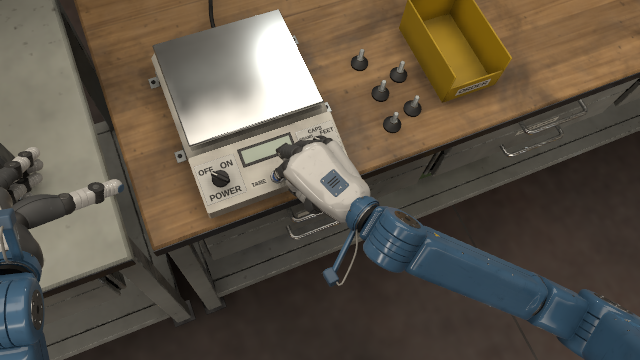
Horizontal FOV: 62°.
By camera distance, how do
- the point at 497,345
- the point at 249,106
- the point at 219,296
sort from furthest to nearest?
the point at 497,345 → the point at 219,296 → the point at 249,106

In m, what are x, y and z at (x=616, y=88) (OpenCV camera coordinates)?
(0.781, -0.241, 1.417)

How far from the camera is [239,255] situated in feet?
5.81

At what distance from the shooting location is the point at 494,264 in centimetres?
89.7

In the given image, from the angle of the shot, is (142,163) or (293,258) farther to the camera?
(293,258)

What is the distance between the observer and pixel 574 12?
132.6 cm

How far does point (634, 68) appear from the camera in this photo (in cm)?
127.0

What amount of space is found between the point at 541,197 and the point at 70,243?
1.74 meters

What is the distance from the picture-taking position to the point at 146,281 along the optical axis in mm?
1302

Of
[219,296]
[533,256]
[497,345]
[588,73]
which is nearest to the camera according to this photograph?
[588,73]

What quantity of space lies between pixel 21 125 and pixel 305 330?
113.2cm

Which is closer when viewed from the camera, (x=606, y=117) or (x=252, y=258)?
(x=252, y=258)

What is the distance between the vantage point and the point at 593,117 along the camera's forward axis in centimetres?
208.1

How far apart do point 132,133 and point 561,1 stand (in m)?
1.07

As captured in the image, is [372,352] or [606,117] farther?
[606,117]

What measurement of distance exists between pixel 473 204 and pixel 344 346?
2.427 ft

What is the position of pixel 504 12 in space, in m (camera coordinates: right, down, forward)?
(0.450, -0.408, 1.311)

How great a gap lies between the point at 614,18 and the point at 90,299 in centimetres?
141.7

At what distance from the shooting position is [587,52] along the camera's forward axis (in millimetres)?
1279

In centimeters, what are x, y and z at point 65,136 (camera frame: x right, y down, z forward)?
(-52.2, -8.9, 110.2)

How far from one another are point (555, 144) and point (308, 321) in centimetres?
112.7

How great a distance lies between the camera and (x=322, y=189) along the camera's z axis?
0.90 meters

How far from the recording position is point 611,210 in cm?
211.6
